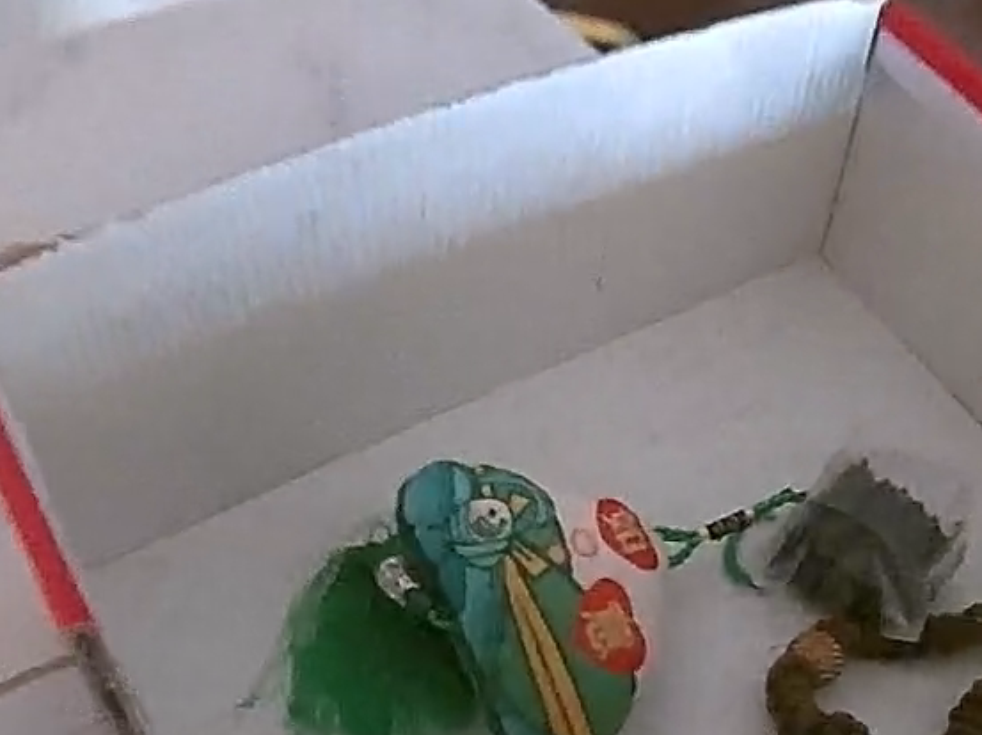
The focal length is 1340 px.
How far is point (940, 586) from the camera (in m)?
0.36
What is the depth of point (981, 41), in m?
1.96
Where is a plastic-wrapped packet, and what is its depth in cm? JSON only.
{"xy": [869, 545], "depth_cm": 35.1}
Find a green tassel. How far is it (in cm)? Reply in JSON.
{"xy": [375, 673], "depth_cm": 33.9}
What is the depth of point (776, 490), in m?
0.40
